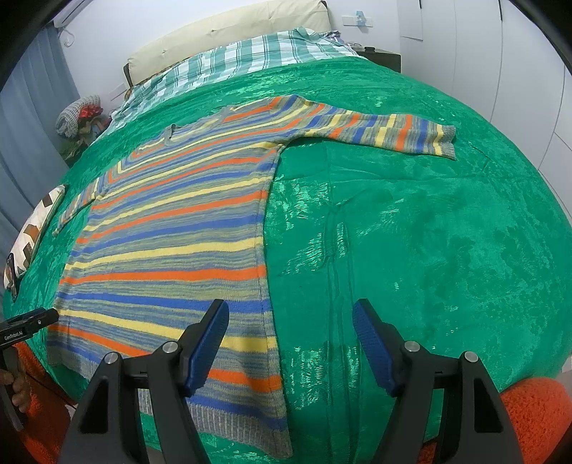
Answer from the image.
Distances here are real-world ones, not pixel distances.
- Say how far pixel (x=171, y=354) is from pixel (x=323, y=265). Reply in plain English.
- Best guess: 4.9 in.
- Say how far pixel (x=377, y=77) is from pixel (x=265, y=271). Reply in plain English.
- Best guess: 23.4 in.
- Say how far pixel (x=142, y=172) is from pixel (x=212, y=272). Reply in plain English.
- Best guess: 12.1 in.
- Would you say pixel (x=265, y=271) or pixel (x=377, y=77) is farther from the camera? Reply in plain English.
- That's pixel (x=377, y=77).
- How far does the camera sit from pixel (x=171, y=354)? Reply in plain English.
- It's roughly 2.6 in from the lens.
